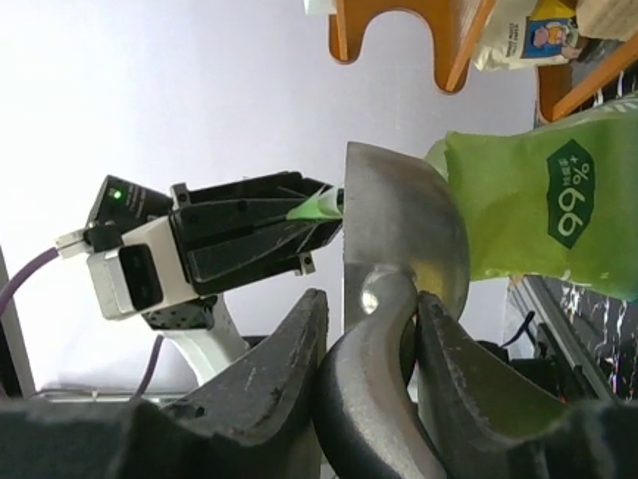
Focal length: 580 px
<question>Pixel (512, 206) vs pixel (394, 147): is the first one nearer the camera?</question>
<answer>yes</answer>
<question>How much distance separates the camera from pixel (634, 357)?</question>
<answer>Somewhere near 0.544 m.</answer>
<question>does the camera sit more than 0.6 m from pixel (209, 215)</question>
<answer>no</answer>
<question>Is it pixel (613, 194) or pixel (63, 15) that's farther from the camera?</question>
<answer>Pixel (63, 15) is further.</answer>
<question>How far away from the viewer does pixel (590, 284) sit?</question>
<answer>Looks like 0.250 m.</answer>
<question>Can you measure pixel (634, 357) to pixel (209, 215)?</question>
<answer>That's roughly 0.435 m.</answer>
